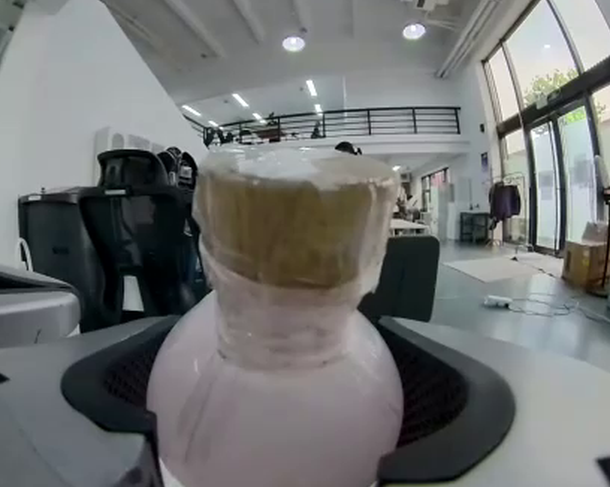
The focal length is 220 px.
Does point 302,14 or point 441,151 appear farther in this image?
point 441,151

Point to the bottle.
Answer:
(274, 398)

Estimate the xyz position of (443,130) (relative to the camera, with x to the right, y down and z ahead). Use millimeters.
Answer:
(3398, -2587, 4604)

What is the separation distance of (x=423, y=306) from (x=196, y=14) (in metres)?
6.022

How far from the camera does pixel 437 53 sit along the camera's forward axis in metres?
4.000

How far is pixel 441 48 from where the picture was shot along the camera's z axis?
3.917m

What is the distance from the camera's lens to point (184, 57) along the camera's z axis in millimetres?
4066

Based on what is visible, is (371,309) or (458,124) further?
(458,124)

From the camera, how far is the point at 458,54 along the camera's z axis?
3434mm

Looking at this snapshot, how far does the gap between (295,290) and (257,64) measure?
625.4 cm

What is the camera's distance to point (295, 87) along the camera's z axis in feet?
15.901

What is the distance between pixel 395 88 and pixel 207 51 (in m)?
4.782

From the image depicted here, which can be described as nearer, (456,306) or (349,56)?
(456,306)

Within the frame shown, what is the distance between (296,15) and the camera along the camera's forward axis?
11.183ft

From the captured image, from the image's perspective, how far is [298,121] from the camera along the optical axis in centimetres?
518.2

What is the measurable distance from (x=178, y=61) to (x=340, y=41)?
166.84 inches

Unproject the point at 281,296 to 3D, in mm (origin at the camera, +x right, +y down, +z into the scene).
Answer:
(-7, 16, 67)

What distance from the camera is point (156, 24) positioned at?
2838 millimetres
